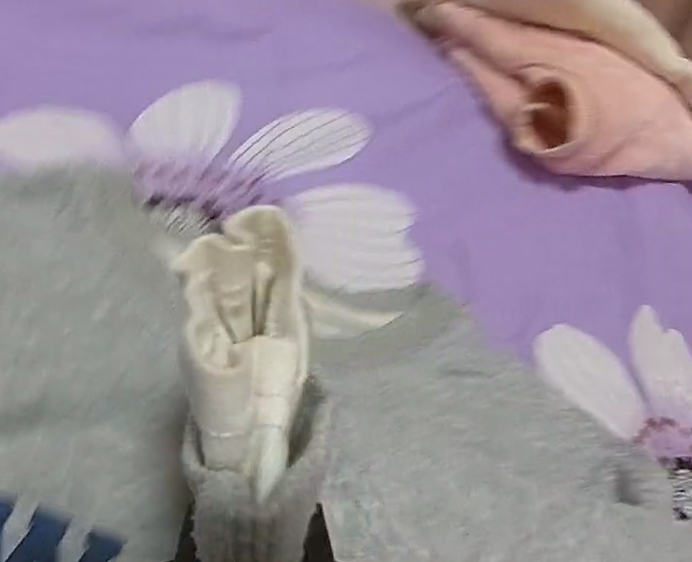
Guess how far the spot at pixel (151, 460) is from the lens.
About 6 inches.

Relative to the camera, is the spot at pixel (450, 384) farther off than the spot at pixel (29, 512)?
Yes.

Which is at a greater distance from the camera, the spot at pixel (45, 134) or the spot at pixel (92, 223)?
The spot at pixel (45, 134).

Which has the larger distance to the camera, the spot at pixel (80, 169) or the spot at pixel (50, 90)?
The spot at pixel (50, 90).

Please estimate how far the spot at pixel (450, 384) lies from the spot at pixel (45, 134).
About 9 inches.

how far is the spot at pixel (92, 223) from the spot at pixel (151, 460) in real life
About 4 inches.

